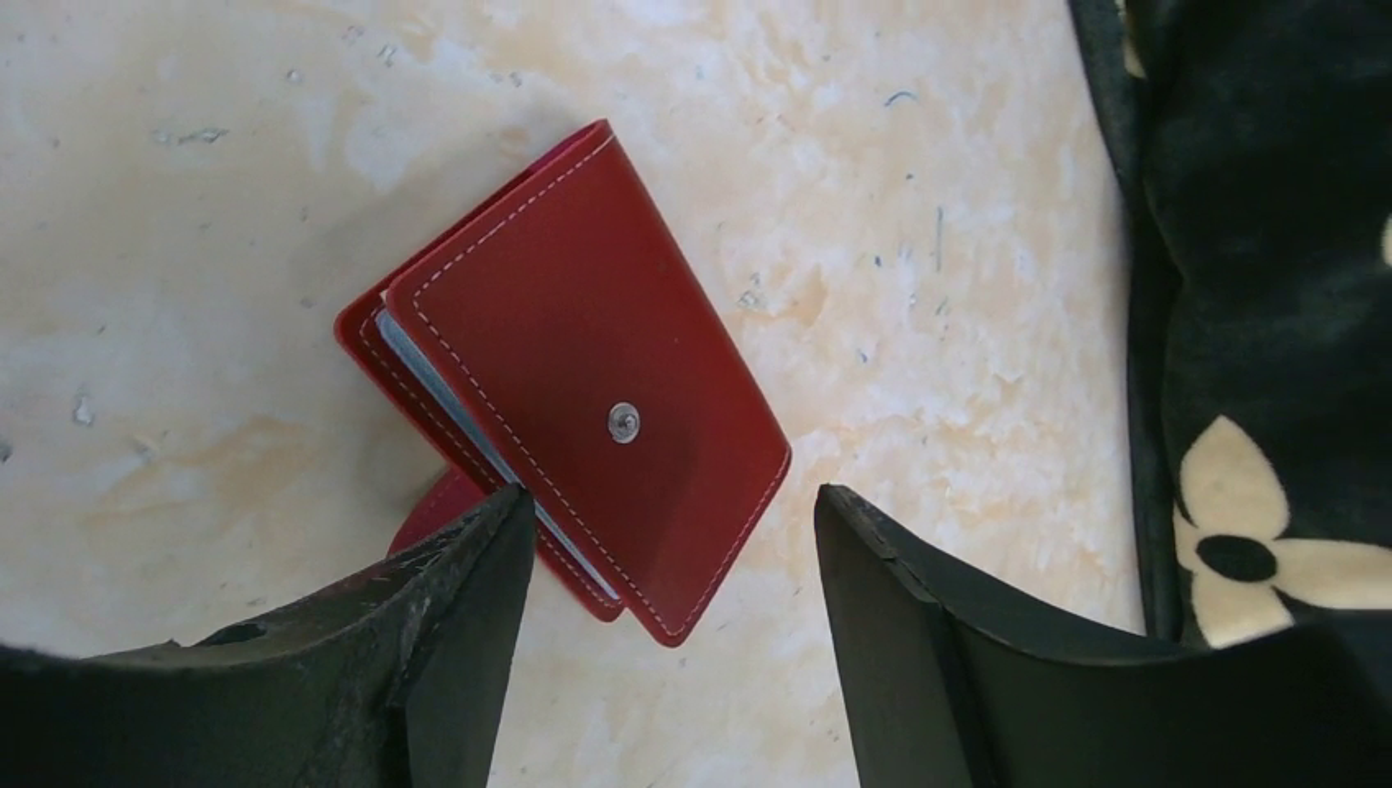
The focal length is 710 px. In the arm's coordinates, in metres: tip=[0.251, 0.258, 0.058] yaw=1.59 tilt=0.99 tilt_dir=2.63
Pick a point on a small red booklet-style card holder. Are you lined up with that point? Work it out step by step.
Small red booklet-style card holder: pixel (539, 337)
Going straight down, the gripper lands at: (643, 487)
Offset right in the picture ≈ -0.025 m
Offset up in the picture ≈ 0.033 m
Picture right, in the arm's axes = (cos(yaw), sin(yaw)) = (cos(1.59), sin(1.59)) = (-0.019, 1.000)
Picture up, in the arm's axes = (-sin(yaw), cos(yaw)) = (-1.000, -0.019)
Move = offset right · picture right + offset up · picture up = -0.025 · (-0.019, 1.000) + 0.033 · (-1.000, -0.019) = (-0.033, -0.026) m
Goal = tip + move = (0.251, 0.258) + (-0.033, -0.026) = (0.218, 0.232) m
Length of the move = √((-0.033)² + (-0.026)²) = 0.042 m
Lined up (within 0.02 m)? 0.042 ≥ 0.02, so no
